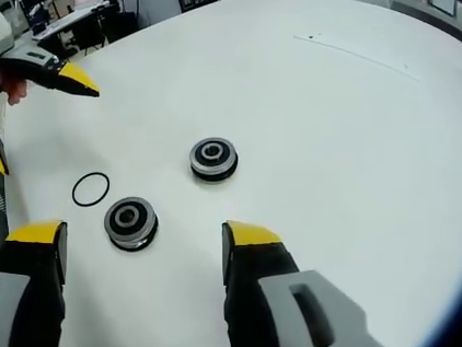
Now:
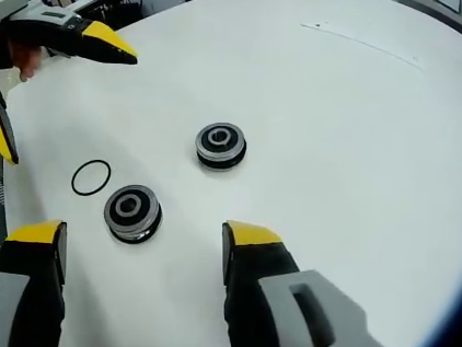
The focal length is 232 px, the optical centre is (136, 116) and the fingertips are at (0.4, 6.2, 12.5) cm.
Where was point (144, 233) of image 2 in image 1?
[142, 242]
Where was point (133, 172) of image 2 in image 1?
[130, 185]
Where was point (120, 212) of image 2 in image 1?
[120, 223]
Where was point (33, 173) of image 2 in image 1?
[33, 184]
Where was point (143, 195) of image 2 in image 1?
[141, 206]
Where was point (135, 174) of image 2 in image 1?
[132, 187]
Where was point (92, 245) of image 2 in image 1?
[92, 253]
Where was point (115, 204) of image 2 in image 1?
[114, 214]
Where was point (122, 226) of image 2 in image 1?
[121, 235]
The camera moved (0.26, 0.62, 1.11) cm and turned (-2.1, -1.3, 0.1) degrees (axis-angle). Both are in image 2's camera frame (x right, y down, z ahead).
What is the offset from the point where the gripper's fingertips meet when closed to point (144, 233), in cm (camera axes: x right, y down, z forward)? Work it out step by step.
In image 1: (142, 242)
Lens distortion: too large to triangulate
Depth by eye ≈ 14.6 cm
Right of the camera ≈ 0.6 cm
Down from the camera ≈ 8.1 cm
From the fingertips = (right, down, depth) − fingertips = (0.6, 8.1, 14.6) − (0.4, 6.2, 12.5) = (0.2, 1.9, 2.1) cm
Is that point where the fingertips would close? no
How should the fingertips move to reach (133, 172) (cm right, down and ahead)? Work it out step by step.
In image 1: (130, 185)
Lens distortion: small
Corrected for the turn = (130, 185) rotated by (2.1, 1.3, -0.1) degrees = (135, 176)
Parallax in y = 176 − 172 = 4 px, too small to triangulate
Depth by eye ≈ 20.9 cm
Right of the camera = (x − centre x) × depth ÷ focal length = (133 − 136) × 20.9 ÷ 232 = -0.3 cm
Down from the camera = (y − centre y) × depth ÷ focal length = (172 − 116) × 20.9 ÷ 232 = 5.0 cm
From the fingertips = (right, down, depth) − fingertips = (-0.3, 5.0, 20.9) − (0.4, 6.2, 12.5) = (-0.7, -1.2, 8.4) cm
Is that point where the fingertips would close? no
